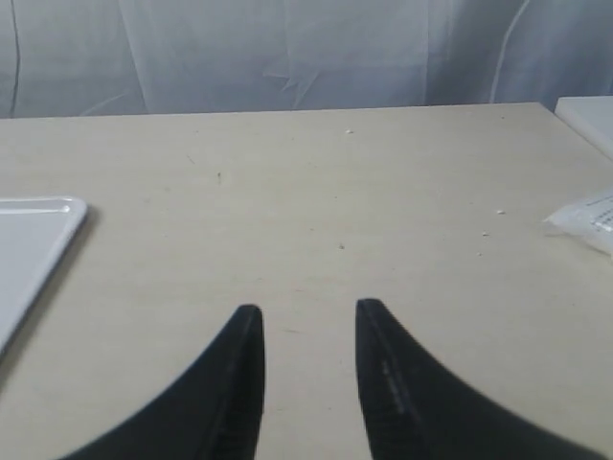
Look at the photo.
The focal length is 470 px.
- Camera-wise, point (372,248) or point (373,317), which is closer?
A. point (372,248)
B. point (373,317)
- B
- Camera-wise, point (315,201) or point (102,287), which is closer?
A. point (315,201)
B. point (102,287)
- B
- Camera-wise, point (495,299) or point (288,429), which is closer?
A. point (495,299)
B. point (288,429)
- B
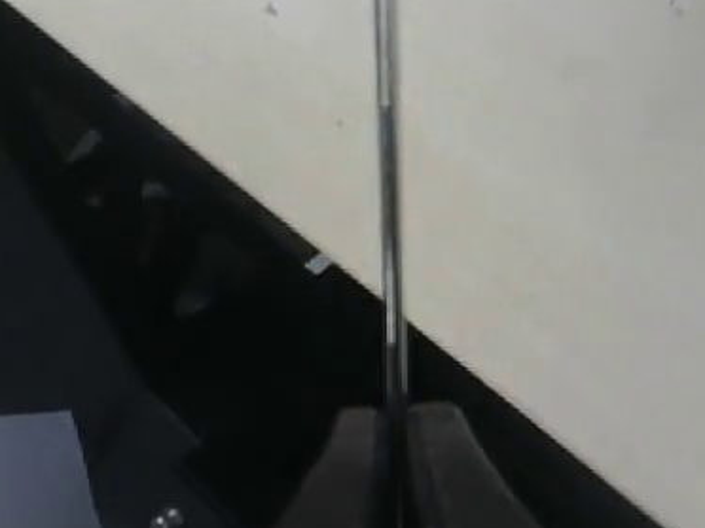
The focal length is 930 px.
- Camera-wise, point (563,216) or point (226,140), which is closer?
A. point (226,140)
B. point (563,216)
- B
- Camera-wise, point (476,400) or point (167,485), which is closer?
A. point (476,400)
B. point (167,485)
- A
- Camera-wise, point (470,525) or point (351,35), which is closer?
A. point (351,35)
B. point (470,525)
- B
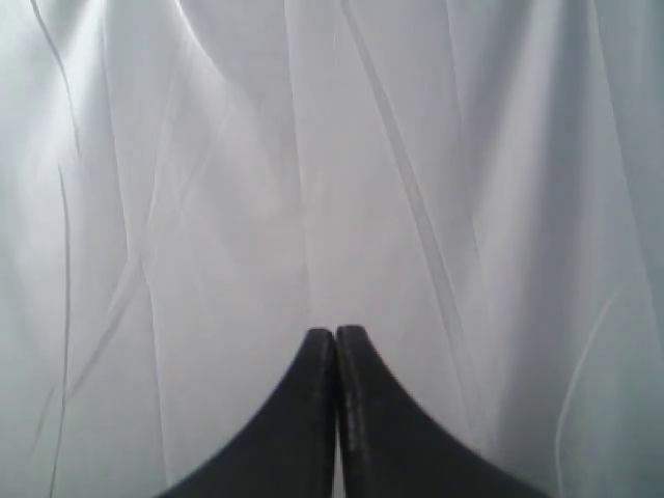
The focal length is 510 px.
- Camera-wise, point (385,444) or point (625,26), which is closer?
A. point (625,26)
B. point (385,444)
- B
